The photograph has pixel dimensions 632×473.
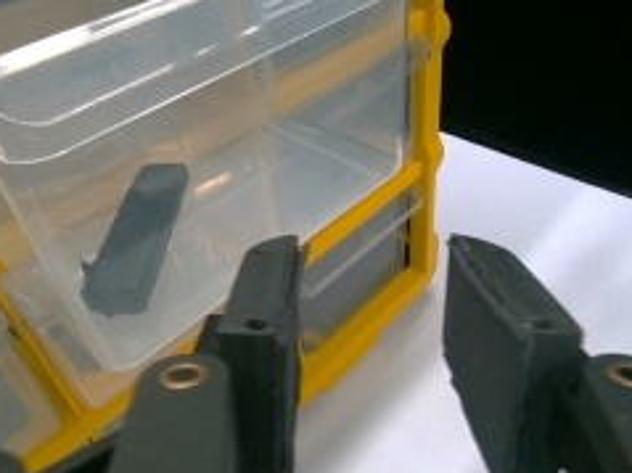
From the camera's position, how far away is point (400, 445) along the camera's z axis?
34.6cm

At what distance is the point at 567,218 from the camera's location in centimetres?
48.7

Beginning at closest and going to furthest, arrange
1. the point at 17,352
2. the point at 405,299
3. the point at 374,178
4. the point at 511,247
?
the point at 374,178, the point at 17,352, the point at 405,299, the point at 511,247

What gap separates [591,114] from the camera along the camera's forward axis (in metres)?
1.28

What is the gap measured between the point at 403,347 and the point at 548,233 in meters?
0.17

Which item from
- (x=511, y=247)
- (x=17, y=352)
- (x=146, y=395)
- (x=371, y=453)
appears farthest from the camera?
(x=511, y=247)

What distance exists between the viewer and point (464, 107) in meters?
1.49

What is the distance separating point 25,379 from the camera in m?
0.21

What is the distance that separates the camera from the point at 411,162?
1.178ft

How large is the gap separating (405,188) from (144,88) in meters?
0.28

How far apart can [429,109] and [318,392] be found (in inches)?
7.54

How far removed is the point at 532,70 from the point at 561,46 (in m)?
0.09

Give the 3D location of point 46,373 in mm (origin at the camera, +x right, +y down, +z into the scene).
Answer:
(-104, 53, 218)

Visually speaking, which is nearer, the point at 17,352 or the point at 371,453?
the point at 17,352

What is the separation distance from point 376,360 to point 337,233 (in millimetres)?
115

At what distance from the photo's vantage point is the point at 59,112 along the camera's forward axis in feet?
0.29

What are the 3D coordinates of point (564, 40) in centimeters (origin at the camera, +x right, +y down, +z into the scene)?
(52.7, -41.5, 122.3)

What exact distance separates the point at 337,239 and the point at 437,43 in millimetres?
120

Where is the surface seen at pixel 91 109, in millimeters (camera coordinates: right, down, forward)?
(-35, -20, 90)

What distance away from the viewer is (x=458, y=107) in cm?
149.4

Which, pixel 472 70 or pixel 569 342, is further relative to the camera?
pixel 472 70

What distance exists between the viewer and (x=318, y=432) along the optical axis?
35.8cm
